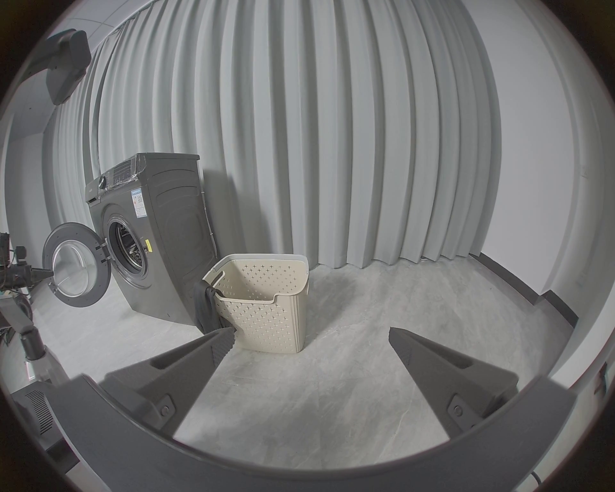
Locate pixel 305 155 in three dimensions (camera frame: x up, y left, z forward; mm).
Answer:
(519, 13, 887)

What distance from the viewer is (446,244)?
3.795ft

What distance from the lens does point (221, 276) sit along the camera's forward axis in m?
0.670

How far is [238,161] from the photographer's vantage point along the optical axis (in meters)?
0.892

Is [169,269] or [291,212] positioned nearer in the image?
[169,269]

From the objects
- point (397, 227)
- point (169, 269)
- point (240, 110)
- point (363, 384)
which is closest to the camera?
point (363, 384)

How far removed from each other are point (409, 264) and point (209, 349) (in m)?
1.450

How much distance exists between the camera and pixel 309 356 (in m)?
0.611

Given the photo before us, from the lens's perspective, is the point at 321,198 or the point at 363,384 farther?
the point at 321,198

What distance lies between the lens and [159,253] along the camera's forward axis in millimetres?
534

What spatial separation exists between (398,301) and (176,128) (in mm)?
1783

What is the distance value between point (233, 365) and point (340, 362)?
438mm

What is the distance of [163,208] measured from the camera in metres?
0.544

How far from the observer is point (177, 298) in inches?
24.93

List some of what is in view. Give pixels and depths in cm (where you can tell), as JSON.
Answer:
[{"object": "cream laundry basket", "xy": [282, 282], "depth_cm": 74.7}, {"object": "black garment", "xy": [203, 304], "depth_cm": 47.8}, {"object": "dark skirting board", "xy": [519, 282]}, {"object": "grey washing machine", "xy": [166, 192], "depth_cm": 55.1}]

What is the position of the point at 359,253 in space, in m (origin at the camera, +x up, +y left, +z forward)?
(-0.054, -0.365, 1.158)

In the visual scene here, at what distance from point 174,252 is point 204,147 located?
0.684 meters

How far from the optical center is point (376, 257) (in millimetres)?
1245
